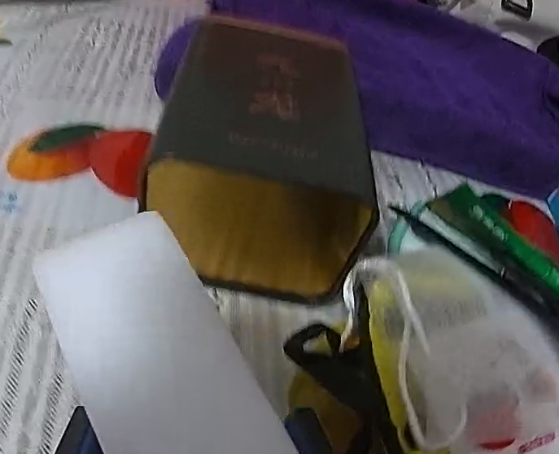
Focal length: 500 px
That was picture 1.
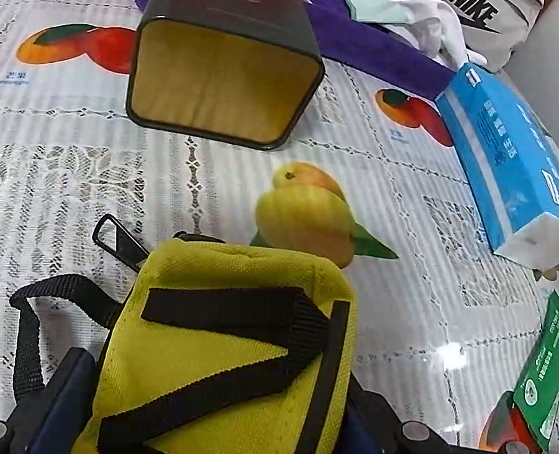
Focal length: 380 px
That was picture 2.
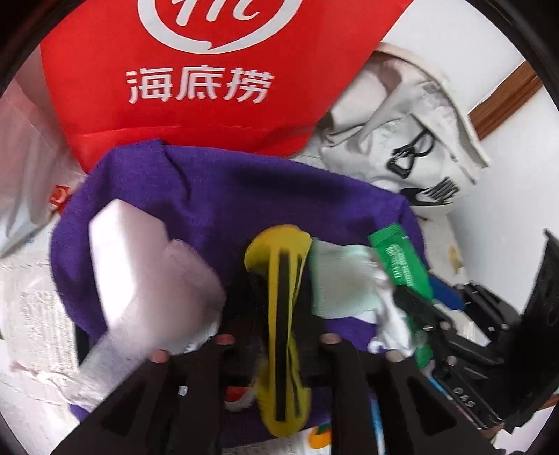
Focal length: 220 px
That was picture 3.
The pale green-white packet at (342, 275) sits 172 mm from the camera.
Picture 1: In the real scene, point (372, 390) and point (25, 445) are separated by 116 mm, point to point.
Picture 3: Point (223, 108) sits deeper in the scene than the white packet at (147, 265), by 38 mm.
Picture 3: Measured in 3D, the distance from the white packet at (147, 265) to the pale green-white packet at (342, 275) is 145 mm.
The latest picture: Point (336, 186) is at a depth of 202 mm.
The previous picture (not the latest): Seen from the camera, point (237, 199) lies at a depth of 171 mm.
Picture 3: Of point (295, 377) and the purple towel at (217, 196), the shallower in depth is point (295, 377).
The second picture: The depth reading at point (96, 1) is 220 mm.
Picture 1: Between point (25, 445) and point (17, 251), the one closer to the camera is point (25, 445).
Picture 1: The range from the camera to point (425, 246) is 195 mm.
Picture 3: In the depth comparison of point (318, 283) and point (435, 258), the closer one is point (318, 283).
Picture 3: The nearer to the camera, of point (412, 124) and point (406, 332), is point (406, 332).
